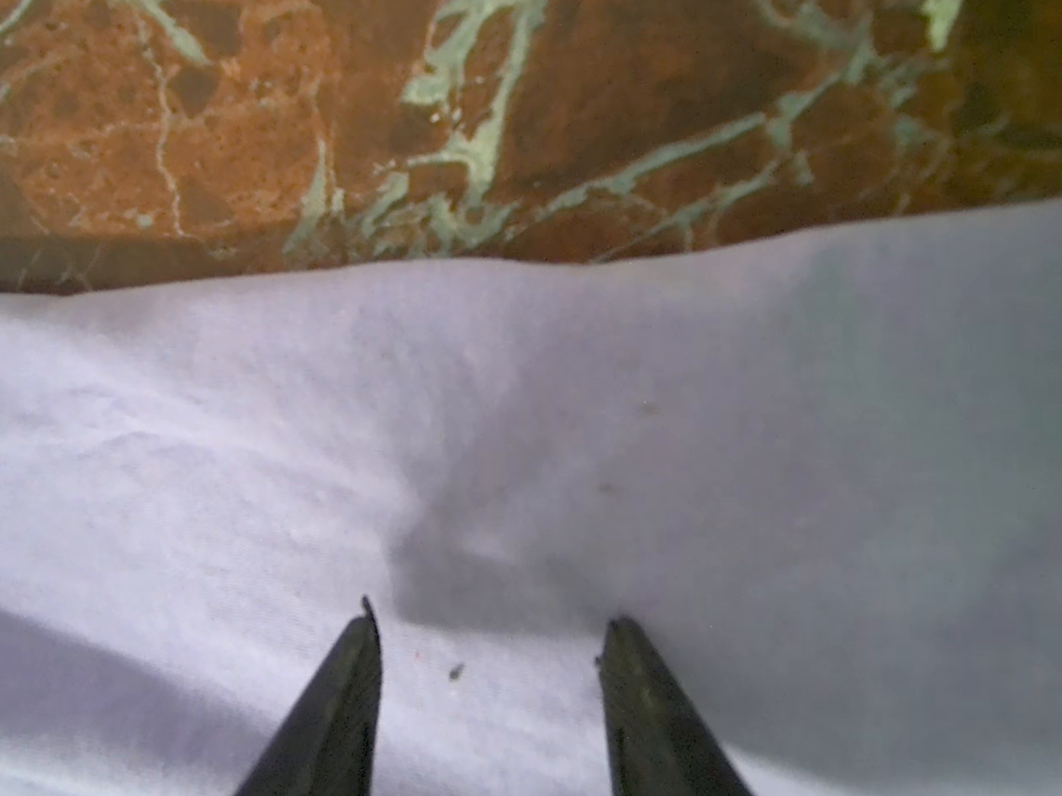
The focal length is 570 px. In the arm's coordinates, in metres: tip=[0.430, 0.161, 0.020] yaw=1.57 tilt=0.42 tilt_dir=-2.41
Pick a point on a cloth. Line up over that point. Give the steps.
Cloth: pixel (922, 461)
Where the gripper would land: (486, 624)
Offset right in the image ~ 0.061 m
Offset up in the image ~ 0.035 m
Image right, in the arm's axes = (cos(yaw), sin(yaw)) = (cos(1.57), sin(1.57)) = (0.001, 1.000)
Image up, in the arm's axes = (-sin(yaw), cos(yaw)) = (-1.000, 0.001)
Move = offset right * image right + offset up * image up = 0.061 * (0.001, 1.000) + 0.035 * (-1.000, 0.001) = (-0.035, 0.061) m
Goal = tip + move = (0.430, 0.161) + (-0.035, 0.061) = (0.395, 0.222) m
Length of the move = sqrt((-0.035)**2 + 0.061**2) = 0.070 m
Lined up to begin with (within 0.02 m)? 0.070 >= 0.02, so no
